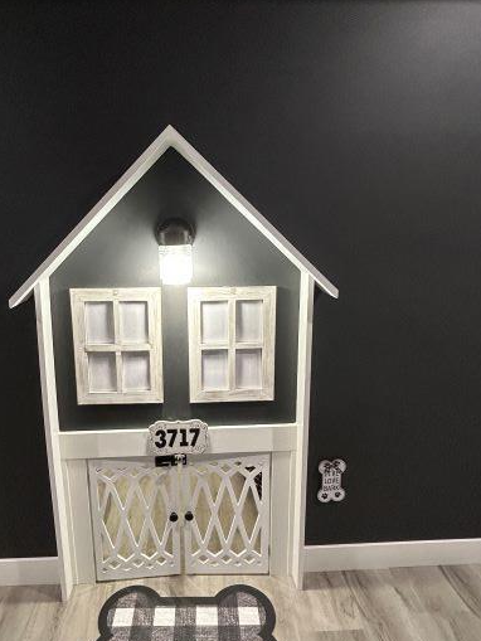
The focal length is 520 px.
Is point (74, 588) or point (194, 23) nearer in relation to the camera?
point (194, 23)

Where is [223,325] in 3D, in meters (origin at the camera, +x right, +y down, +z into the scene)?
(-0.06, 0.02, 1.78)

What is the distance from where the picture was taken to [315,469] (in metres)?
2.00

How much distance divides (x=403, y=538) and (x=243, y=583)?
26.4 inches

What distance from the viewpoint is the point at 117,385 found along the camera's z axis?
1771 mm

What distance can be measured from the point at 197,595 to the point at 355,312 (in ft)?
3.87

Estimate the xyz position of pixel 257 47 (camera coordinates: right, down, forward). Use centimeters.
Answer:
(5, -85, 162)

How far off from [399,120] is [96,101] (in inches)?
38.6

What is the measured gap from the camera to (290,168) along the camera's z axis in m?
1.73

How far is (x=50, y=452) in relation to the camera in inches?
67.1

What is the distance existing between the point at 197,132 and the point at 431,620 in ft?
6.10

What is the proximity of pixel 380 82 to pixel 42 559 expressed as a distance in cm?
209

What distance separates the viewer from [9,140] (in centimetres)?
160

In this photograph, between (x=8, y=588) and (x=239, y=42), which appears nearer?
(x=239, y=42)

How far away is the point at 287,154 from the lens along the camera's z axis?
5.64 ft

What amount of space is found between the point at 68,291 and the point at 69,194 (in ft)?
1.04

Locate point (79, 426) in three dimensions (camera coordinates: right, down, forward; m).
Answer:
(-0.58, 0.38, 1.79)

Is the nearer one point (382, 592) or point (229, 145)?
point (229, 145)

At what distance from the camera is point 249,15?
5.25 feet

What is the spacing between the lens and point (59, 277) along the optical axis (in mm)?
1679

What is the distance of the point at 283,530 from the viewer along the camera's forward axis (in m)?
1.97
